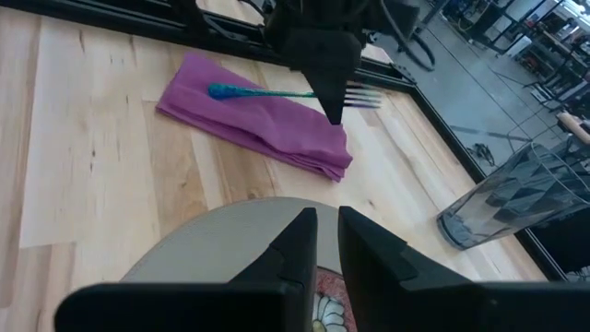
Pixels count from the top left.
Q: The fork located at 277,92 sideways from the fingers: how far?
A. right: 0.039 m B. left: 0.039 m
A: B.
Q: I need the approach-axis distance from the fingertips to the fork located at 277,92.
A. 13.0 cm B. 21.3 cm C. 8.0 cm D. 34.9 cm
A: D.
